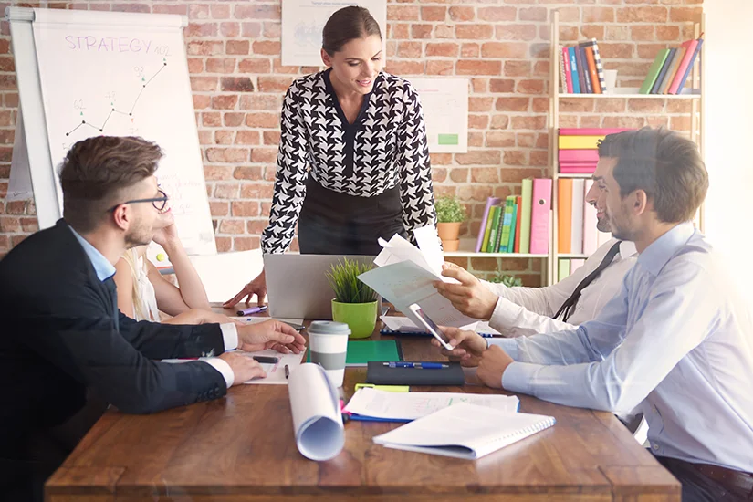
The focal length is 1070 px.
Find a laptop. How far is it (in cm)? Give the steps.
Pixel: (302, 285)
Edges: (266, 290), (372, 262)
Apparent size = √((372 − 266)² + (290 − 262)²) = 110 px
Real size ≈ 27.6 cm
Distance from the camera = focal length × real size ÷ apparent size = 1070 × 27.6 ÷ 110 = 268.5 cm
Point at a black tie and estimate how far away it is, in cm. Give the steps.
Pixel: (585, 283)
Edges: (556, 318), (622, 241)
Apparent size = √((622 − 556)² + (318 − 241)²) = 101 px
Real size ≈ 26.8 cm
Distance from the camera = focal length × real size ÷ apparent size = 1070 × 26.8 ÷ 101 = 283.9 cm
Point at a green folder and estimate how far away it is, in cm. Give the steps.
Pixel: (369, 351)
Edges: (306, 358), (402, 349)
Apparent size = √((402 − 306)² + (358 − 349)²) = 96 px
Real size ≈ 21.2 cm
Distance from the camera = focal length × real size ÷ apparent size = 1070 × 21.2 ÷ 96 = 236.3 cm
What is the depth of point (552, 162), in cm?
274.2
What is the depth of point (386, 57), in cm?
266.5
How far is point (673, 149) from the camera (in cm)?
229.5
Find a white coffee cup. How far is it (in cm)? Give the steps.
Pixel: (329, 348)
Edges: (323, 320), (338, 386)
Apparent size = √((338 − 323)² + (386 − 320)²) = 68 px
Real size ≈ 13.2 cm
Distance from the camera = focal length × real size ÷ apparent size = 1070 × 13.2 ÷ 68 = 207.7 cm
